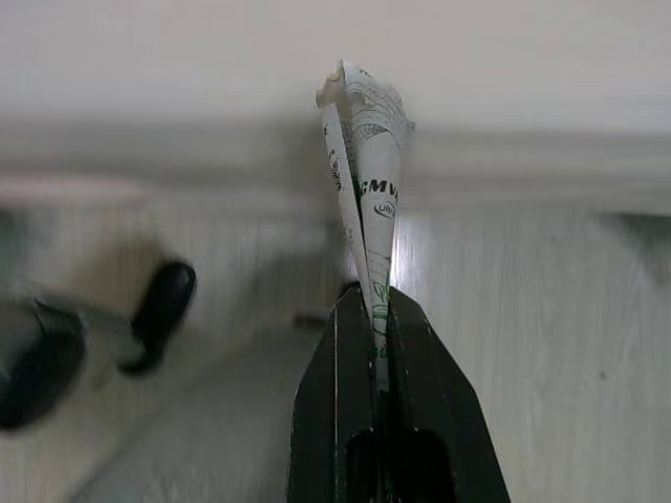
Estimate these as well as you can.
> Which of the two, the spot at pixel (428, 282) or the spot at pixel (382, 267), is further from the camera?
The spot at pixel (428, 282).
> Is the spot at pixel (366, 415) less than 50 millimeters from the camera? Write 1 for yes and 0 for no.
0
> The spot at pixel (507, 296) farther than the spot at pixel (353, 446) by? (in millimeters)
613 millimeters.
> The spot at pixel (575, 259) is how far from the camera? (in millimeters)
674 millimeters.
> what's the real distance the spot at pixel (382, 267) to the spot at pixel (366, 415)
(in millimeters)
33 millimeters.
